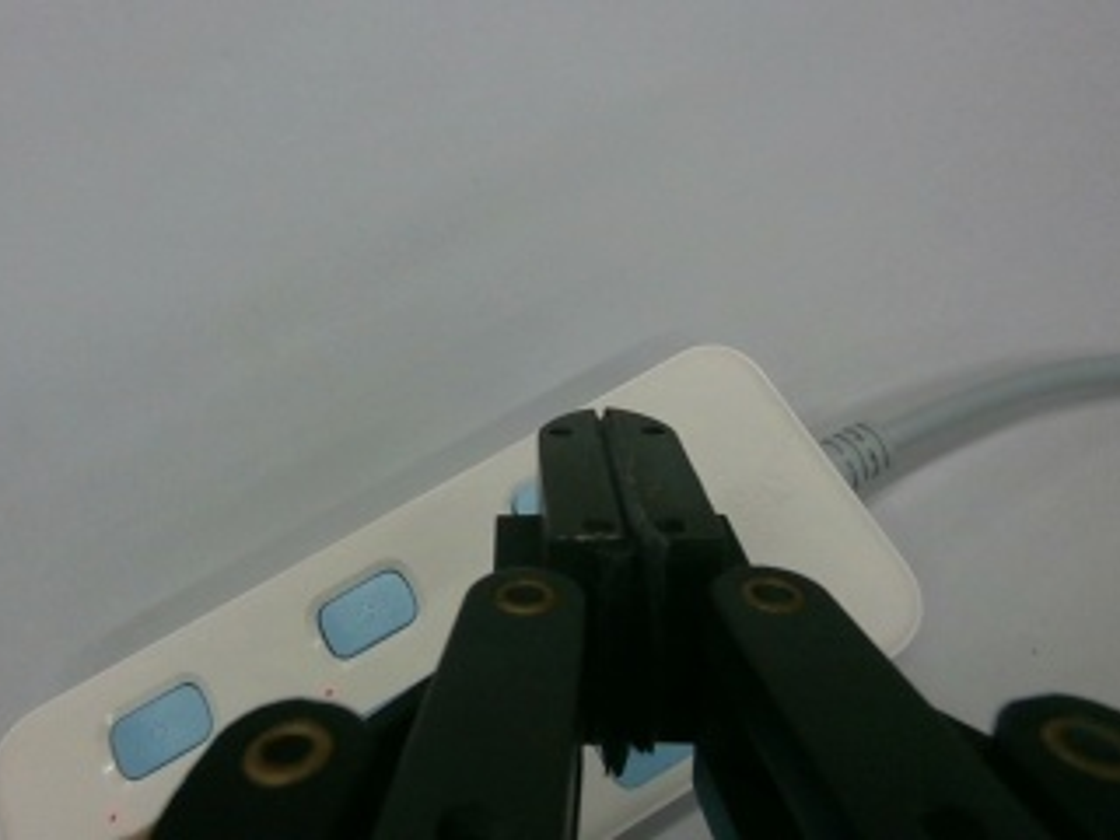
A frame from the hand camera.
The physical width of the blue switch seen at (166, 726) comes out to 0.01 m.
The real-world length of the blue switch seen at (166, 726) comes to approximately 0.02 m.
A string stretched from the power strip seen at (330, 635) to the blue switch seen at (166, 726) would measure 0.03 m.
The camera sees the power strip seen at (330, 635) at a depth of 0.14 m.
